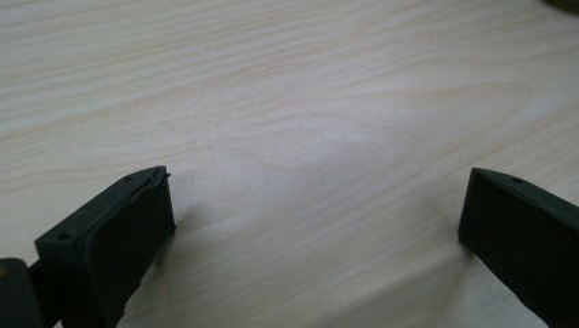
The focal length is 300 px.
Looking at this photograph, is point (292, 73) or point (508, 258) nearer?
point (508, 258)

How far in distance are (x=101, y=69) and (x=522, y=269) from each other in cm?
16.2

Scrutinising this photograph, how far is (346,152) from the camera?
110mm

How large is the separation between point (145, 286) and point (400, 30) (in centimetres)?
14.7

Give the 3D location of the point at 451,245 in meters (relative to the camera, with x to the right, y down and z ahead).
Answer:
(0.052, 0.026, 0.095)

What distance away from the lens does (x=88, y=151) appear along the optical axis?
11.1 cm

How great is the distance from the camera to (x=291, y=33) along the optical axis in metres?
0.14

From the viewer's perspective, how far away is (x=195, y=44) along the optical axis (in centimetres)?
13.5

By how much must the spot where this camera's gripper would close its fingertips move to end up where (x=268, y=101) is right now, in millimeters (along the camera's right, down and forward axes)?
(-18, -33, 7)

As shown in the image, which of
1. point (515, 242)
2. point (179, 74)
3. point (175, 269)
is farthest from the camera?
point (179, 74)

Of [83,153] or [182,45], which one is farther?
[182,45]

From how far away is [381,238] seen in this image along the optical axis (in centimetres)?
9.6

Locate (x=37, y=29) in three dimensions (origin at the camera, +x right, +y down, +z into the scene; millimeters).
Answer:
(-120, -64, 140)

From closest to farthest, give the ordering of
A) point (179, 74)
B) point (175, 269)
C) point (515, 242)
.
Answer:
point (515, 242), point (175, 269), point (179, 74)

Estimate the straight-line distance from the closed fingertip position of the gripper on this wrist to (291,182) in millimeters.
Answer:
13

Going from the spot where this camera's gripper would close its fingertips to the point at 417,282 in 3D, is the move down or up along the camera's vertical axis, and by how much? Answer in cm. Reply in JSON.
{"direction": "down", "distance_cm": 2.9}

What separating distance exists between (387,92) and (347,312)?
0.278ft

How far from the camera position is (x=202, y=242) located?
0.10 meters

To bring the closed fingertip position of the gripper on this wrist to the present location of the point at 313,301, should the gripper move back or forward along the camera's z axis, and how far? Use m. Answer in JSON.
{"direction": "back", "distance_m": 0.026}

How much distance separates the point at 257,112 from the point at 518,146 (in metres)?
0.10

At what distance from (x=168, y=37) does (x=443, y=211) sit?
0.14 m

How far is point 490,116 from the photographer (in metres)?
0.12

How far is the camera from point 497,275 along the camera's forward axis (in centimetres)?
7.1

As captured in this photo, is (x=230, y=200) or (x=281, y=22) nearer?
(x=230, y=200)

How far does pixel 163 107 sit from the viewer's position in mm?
119

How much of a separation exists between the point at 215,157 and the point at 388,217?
65 mm

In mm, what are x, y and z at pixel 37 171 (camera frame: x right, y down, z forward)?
(-92, 3, 107)
